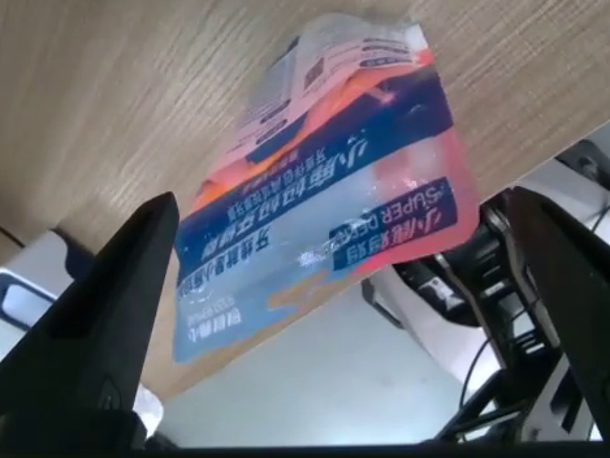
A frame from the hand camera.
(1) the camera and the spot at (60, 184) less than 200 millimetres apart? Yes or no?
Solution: no
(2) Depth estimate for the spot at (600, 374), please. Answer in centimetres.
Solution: The camera is 8.5 centimetres from the spot at (600, 374).
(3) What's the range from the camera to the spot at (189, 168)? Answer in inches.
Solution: I'd say 13.1 inches.
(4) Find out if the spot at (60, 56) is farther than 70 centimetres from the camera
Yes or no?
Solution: no
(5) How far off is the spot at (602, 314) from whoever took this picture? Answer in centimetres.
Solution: It's about 8.3 centimetres away.
